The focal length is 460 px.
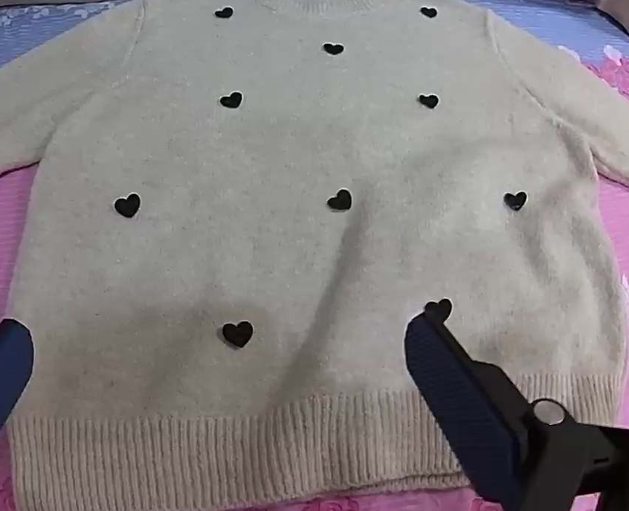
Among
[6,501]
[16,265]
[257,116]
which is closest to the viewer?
[6,501]

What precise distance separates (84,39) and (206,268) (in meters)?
0.312

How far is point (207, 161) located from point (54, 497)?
0.915 ft

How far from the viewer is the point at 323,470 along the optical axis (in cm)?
26.1

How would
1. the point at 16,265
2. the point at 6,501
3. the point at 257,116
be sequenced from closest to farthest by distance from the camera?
the point at 6,501 → the point at 16,265 → the point at 257,116

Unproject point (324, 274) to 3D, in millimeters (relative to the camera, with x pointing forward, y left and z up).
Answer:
(328, -7, -13)

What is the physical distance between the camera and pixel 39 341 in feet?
0.888

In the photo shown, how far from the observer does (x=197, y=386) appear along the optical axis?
0.910 ft

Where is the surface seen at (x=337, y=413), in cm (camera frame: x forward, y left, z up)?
(27.5, -1.7, -9.7)

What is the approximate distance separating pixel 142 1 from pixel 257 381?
0.433 m

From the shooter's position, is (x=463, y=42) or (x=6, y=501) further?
(x=463, y=42)

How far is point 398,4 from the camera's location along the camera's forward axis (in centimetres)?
48.5

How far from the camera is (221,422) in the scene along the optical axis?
0.888ft

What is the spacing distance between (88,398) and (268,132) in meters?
0.256

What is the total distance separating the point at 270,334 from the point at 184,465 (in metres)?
0.102

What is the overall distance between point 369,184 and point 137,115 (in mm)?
211

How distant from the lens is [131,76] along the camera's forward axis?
395 millimetres

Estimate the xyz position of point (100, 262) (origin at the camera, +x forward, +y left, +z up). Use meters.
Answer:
(0.306, 0.152, -0.008)

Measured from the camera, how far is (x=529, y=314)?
1.073 ft

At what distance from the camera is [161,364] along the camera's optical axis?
28.1 centimetres

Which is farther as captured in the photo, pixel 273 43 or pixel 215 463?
pixel 273 43

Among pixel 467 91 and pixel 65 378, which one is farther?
pixel 467 91

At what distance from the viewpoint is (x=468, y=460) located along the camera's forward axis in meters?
0.086
